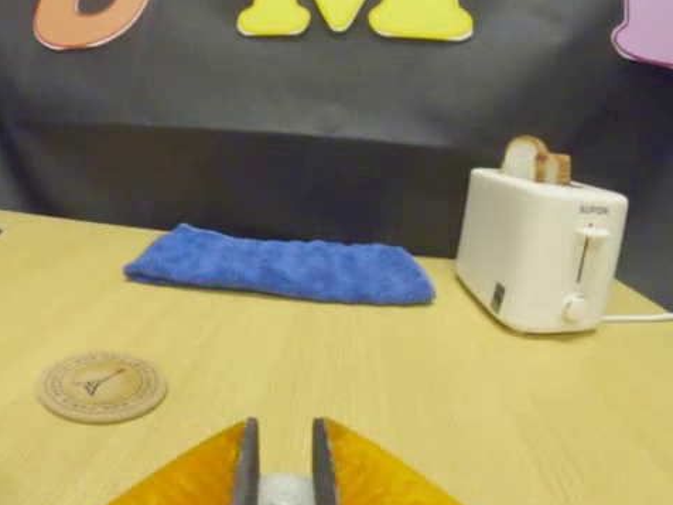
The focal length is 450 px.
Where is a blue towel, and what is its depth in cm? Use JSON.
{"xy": [318, 270], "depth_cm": 52.2}
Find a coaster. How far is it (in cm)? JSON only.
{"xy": [98, 386], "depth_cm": 27.0}
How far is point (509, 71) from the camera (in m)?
0.553
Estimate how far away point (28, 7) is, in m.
0.735
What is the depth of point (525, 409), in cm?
27.4
